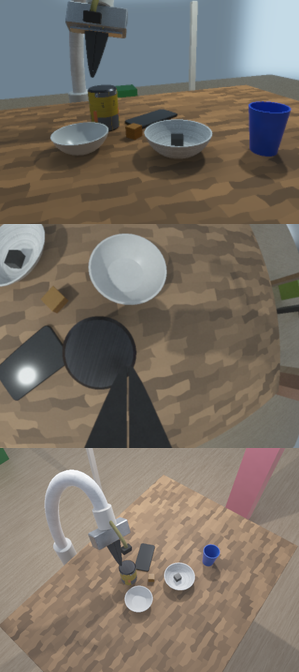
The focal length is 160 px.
Looking through the camera, the spot at (154, 279) is about 251 millimeters away.
The range from the camera to the phone at (31, 363) is 208 millimeters.
Of the can at (97, 351) and the spot at (74, 286), the lower depth value goes to the can at (97, 351).
In this image, the depth of the bowl at (127, 269) is roughly 255 millimeters.
